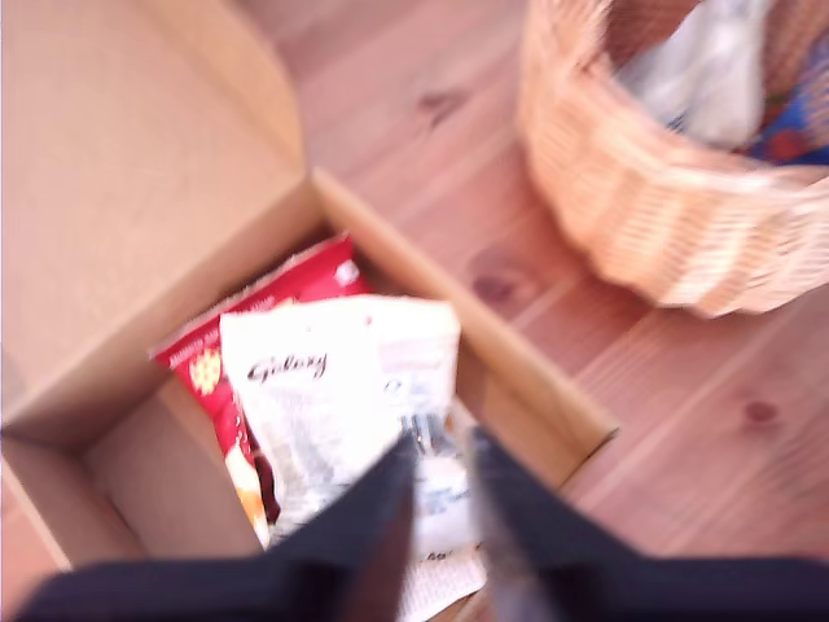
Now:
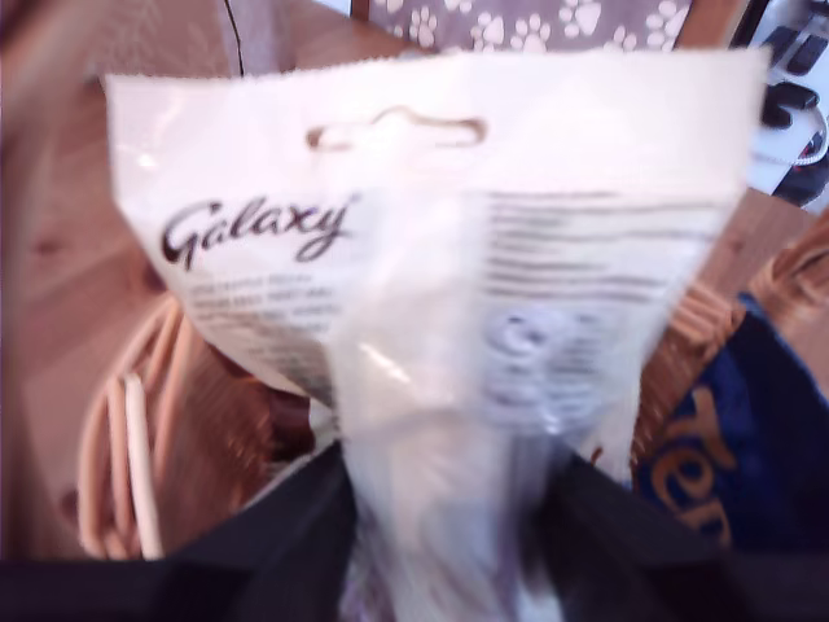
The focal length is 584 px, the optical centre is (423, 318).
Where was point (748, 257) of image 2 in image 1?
out of view
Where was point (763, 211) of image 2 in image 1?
out of view
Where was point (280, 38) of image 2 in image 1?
out of view
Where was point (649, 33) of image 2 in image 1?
out of view
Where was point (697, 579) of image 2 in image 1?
on the gripper
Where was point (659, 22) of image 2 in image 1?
out of view
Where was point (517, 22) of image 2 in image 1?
out of view
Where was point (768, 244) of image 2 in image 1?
out of view
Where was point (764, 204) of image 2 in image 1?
out of view
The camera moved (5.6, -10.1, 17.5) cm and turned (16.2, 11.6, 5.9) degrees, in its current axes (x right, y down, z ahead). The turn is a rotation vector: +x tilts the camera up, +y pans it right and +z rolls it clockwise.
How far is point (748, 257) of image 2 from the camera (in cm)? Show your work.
Match in image 1: out of view, so can't triangulate
Estimated depth ≈ 35.6 cm
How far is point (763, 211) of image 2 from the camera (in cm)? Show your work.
Match in image 1: out of view, so can't triangulate
Estimated depth ≈ 38.4 cm
